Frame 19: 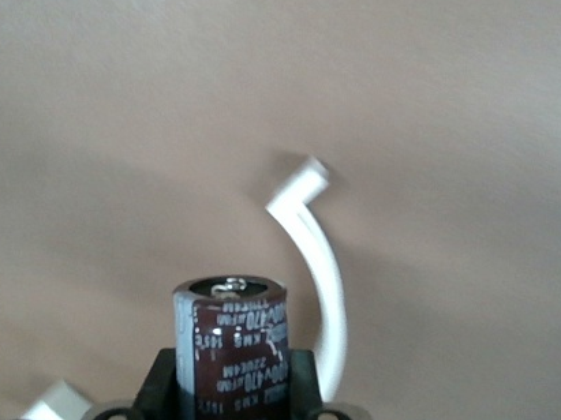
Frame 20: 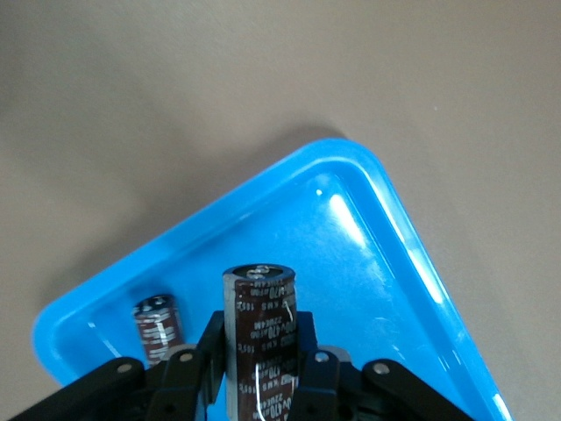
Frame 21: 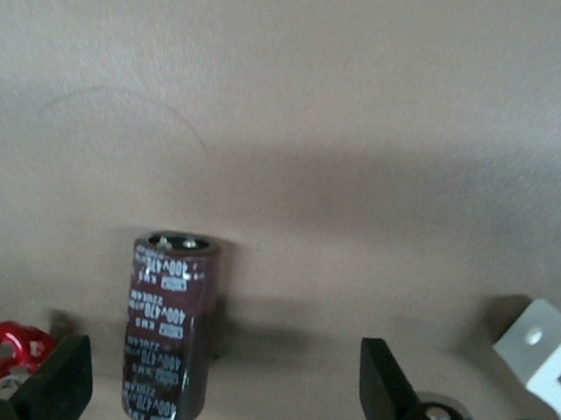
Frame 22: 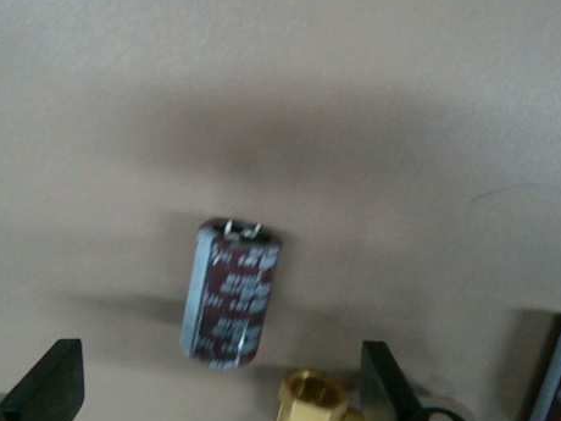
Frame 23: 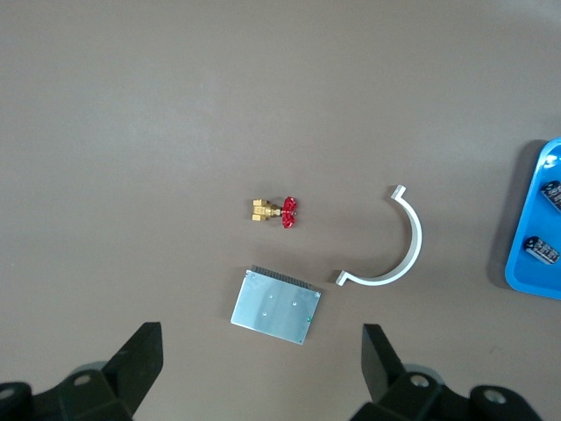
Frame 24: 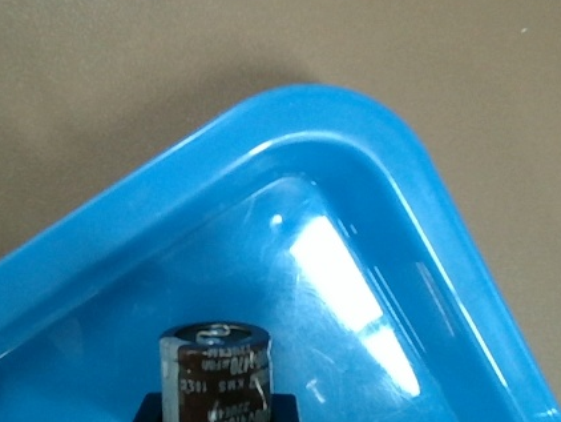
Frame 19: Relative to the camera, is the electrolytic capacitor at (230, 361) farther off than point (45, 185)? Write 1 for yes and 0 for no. 0
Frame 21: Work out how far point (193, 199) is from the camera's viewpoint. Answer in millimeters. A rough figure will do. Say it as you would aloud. One hundred sixty-nine millimetres
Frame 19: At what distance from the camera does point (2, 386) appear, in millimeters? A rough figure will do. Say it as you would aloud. Two hundred seventy-seven millimetres
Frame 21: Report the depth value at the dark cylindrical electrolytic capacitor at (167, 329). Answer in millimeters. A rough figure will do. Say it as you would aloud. One hundred forty-eight millimetres
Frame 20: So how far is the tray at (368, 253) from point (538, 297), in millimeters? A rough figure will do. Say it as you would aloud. One hundred fifty-one millimetres
